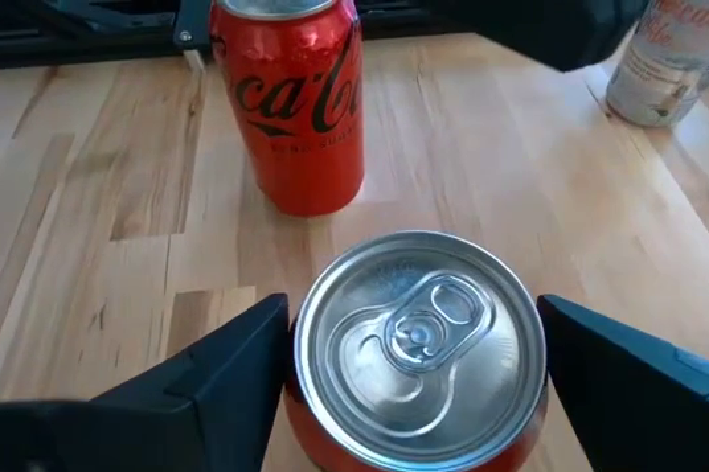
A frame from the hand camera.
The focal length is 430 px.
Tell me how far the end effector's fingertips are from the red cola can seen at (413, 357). about 16 mm
